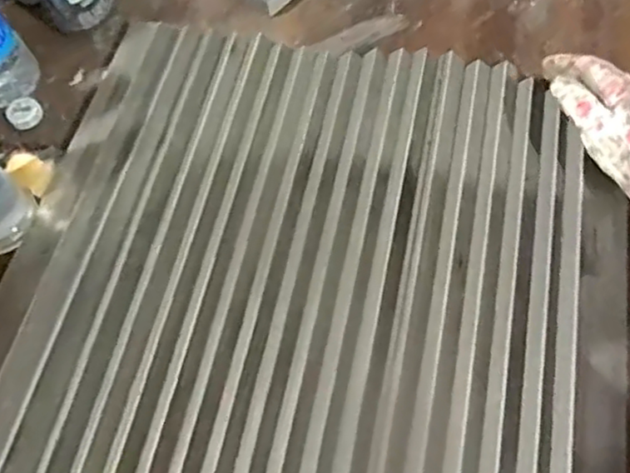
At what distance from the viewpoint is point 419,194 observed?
1.613 ft

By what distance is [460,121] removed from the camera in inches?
20.14

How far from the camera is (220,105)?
0.541 m

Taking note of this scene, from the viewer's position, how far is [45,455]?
451 mm

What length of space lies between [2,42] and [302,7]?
27.2 centimetres

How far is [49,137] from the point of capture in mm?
623

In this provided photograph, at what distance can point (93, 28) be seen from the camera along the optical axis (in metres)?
0.645

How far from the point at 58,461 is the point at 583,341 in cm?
36.0

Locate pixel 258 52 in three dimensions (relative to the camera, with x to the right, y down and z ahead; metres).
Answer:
(-0.049, -0.161, 0.565)

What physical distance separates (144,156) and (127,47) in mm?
149

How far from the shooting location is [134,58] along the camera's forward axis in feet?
1.985

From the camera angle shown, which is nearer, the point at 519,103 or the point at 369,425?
the point at 369,425

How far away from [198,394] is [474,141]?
27.9cm

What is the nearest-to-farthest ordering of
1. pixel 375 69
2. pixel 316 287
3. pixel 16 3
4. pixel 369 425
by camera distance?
pixel 369 425 → pixel 316 287 → pixel 375 69 → pixel 16 3

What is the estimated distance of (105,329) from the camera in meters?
0.480

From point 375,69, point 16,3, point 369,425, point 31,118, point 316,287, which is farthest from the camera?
point 16,3

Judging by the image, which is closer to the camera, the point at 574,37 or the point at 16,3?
the point at 574,37

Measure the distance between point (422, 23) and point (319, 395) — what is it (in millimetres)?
371

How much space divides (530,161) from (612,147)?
6.4 centimetres

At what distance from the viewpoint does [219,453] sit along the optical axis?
43.7cm

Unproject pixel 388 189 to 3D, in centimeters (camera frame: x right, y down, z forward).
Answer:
(5.7, -3.6, 49.6)

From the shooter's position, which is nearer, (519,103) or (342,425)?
(342,425)

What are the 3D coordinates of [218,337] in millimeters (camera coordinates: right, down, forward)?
(-67, 71, 468)
